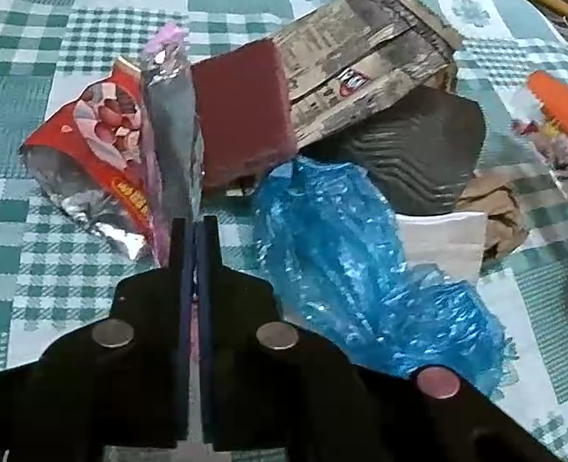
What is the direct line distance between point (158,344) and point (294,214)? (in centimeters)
11.6 centimetres.
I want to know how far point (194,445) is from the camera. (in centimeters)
17.2 centimetres.
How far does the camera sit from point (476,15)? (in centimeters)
45.1 centimetres.
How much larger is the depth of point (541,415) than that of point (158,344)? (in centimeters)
13.2 centimetres.
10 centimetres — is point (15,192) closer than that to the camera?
No.
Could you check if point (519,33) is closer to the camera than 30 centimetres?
No.
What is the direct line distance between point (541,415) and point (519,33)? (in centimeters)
38.2 centimetres.
